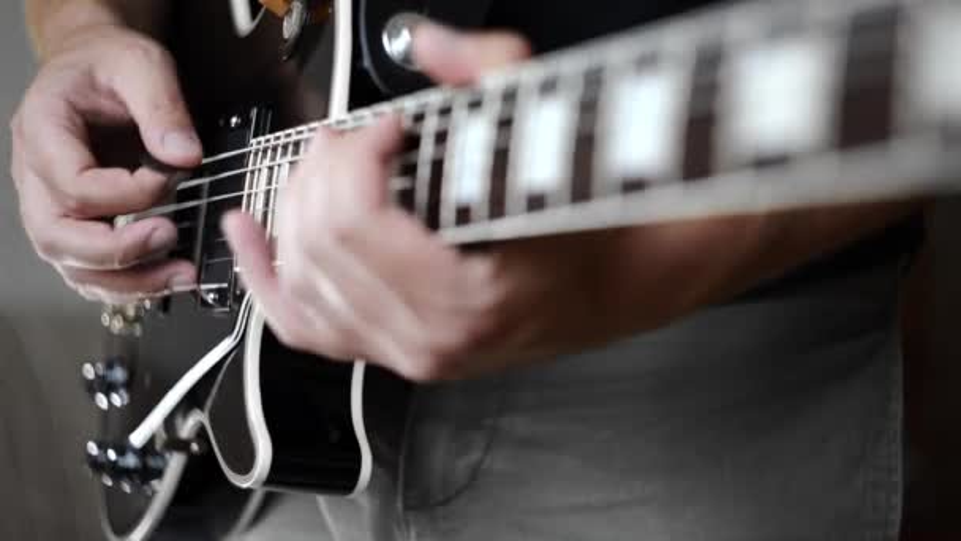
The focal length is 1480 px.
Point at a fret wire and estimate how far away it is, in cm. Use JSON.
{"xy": [602, 127], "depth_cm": 52.3}
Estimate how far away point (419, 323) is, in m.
0.591
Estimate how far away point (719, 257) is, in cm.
60.7
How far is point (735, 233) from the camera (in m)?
0.603
